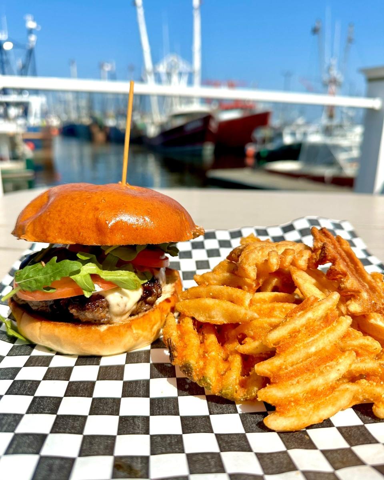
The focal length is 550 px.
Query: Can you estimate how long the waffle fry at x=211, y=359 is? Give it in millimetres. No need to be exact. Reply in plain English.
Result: I'd guess 61 mm.
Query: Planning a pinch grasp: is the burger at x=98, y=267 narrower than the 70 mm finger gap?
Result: no
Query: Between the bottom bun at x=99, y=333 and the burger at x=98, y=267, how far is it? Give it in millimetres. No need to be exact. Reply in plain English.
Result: Looks like 40 mm.
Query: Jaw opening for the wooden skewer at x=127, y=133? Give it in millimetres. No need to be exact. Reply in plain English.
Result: That'd be about 3 mm.
